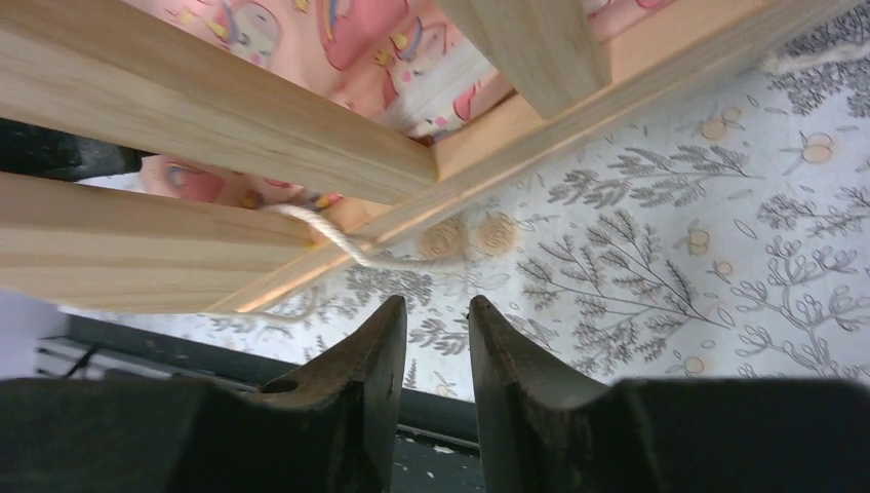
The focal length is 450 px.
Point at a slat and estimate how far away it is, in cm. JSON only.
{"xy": [113, 79], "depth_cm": 8.4}
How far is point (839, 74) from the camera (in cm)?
21.6
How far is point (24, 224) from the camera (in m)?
0.127
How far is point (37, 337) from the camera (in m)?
0.642
